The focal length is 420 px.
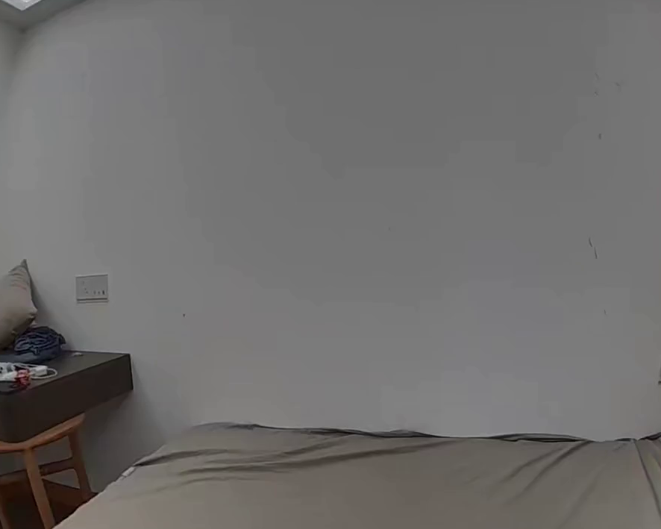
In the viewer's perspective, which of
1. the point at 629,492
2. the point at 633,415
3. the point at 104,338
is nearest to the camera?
the point at 629,492

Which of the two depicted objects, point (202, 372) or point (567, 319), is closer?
point (567, 319)

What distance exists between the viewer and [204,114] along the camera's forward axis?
4.769 ft

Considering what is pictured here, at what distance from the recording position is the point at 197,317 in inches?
56.40

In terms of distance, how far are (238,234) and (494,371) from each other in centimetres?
94.4

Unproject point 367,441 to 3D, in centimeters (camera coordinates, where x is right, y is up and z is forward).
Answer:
(10.3, -54.0, 122.1)

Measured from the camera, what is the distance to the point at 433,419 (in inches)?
49.70

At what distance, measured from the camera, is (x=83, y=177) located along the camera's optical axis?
155.8 cm

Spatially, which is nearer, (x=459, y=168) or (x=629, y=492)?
(x=629, y=492)

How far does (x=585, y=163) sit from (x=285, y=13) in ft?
3.81

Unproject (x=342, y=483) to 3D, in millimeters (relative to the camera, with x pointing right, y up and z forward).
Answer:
(13, -539, 960)

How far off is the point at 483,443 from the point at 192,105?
1532 millimetres

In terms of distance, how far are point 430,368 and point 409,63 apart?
3.302ft

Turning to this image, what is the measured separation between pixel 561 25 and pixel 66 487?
2.56 meters

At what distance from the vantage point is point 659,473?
0.82 meters

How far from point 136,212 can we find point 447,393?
1.27m

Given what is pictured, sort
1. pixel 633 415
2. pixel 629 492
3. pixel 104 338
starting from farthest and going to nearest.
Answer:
pixel 104 338 → pixel 633 415 → pixel 629 492

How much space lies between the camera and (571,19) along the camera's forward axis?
1.21 meters

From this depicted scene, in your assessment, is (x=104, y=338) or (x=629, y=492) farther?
(x=104, y=338)

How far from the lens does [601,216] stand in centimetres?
117.4

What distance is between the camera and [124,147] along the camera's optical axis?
1519 millimetres

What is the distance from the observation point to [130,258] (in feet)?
4.91

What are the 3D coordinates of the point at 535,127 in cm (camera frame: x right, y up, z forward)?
(62.7, 47.1, 122.9)
